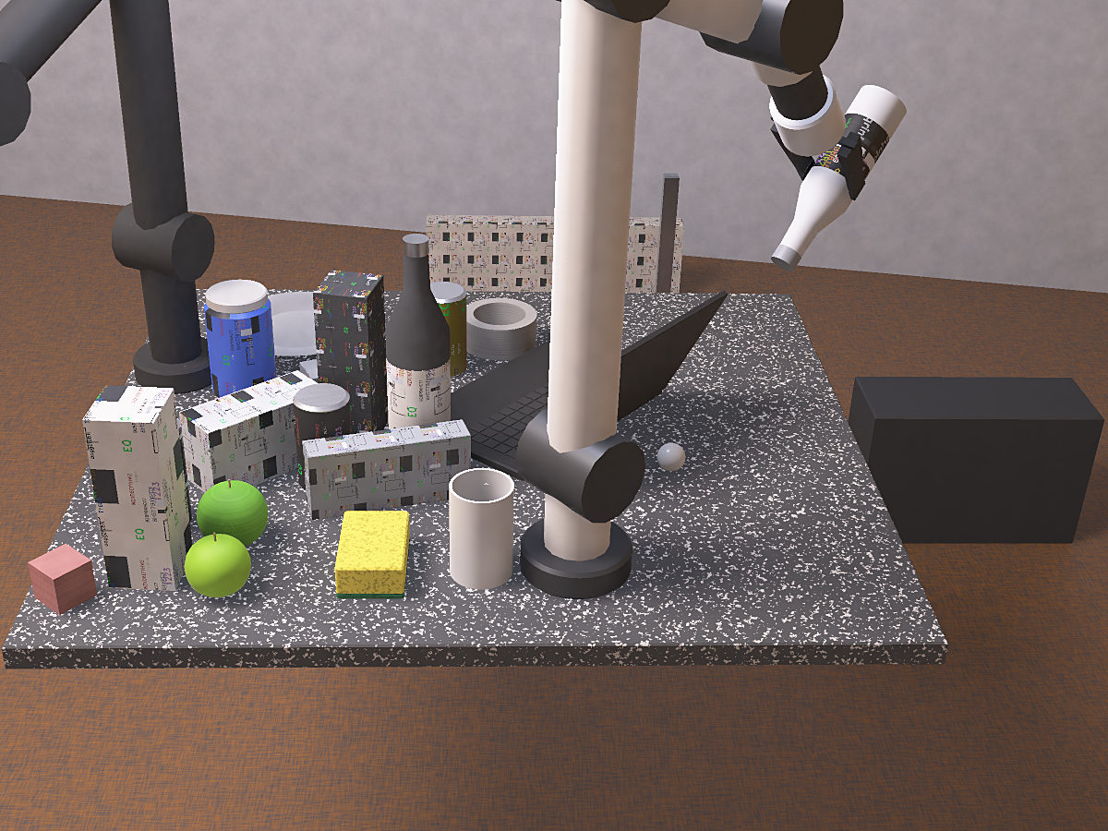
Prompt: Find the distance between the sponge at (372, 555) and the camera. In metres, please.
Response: Depth: 1.50 metres.

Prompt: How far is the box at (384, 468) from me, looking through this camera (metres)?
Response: It's 1.62 metres away.

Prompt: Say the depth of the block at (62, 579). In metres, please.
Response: Estimated at 1.44 metres.

